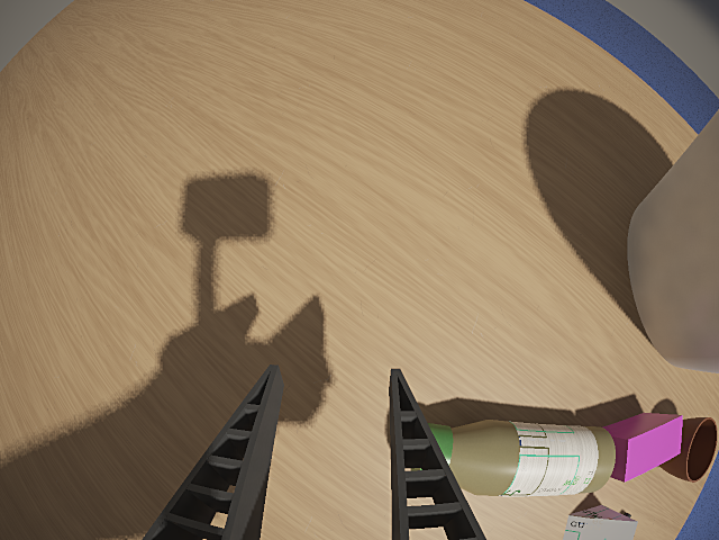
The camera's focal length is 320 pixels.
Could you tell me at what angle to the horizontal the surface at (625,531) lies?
52°
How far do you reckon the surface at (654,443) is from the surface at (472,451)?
13.1cm
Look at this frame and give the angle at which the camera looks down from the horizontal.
74°
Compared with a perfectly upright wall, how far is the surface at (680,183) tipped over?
8°
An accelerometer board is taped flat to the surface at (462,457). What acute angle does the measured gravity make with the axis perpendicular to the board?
22°
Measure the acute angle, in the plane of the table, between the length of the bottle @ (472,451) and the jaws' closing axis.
12°
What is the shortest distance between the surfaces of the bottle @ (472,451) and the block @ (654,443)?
1.0cm
